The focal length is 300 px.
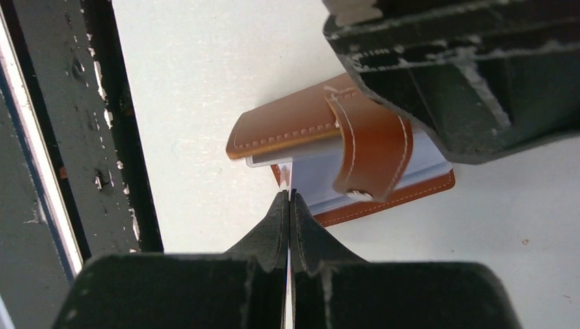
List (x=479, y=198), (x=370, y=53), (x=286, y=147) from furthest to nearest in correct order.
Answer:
(x=479, y=198) → (x=286, y=147) → (x=370, y=53)

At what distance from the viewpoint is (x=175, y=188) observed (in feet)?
0.640

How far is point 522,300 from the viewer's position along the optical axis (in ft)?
0.680

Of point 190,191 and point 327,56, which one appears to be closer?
point 327,56

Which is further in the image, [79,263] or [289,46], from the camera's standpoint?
[79,263]

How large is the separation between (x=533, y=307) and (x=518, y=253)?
1.91 inches

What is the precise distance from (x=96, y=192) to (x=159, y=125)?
6.7cm

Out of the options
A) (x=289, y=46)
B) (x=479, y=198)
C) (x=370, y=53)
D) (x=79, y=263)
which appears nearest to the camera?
(x=370, y=53)

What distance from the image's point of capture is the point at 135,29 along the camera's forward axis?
166mm

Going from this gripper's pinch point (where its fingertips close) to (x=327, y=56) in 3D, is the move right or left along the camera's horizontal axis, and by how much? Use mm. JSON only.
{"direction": "right", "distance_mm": 21}

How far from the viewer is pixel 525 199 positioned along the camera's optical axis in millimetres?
184

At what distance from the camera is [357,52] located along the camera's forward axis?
5.7 centimetres

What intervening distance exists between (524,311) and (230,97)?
25.2 cm

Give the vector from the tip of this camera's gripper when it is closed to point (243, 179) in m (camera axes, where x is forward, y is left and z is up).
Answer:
(0.041, 0.030, 0.007)

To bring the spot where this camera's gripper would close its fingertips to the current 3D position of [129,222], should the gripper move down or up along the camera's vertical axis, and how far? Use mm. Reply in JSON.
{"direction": "down", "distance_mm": 23}

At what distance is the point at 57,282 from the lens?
21.8 centimetres

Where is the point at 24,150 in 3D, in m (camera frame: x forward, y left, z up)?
(0.187, 0.172, 0.009)

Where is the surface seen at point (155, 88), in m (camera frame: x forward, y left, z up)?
(0.175, 0.082, 0.045)

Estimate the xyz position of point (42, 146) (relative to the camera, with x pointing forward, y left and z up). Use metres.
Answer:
(0.188, 0.161, 0.012)

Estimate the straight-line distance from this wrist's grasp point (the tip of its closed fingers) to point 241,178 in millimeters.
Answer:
52

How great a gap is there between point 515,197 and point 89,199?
27.8cm

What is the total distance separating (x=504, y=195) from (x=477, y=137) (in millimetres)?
132

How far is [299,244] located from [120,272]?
2.24 inches

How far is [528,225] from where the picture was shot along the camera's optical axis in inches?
7.46

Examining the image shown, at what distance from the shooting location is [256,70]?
169 millimetres

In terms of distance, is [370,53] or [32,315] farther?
[32,315]

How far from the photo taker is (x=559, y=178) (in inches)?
7.04
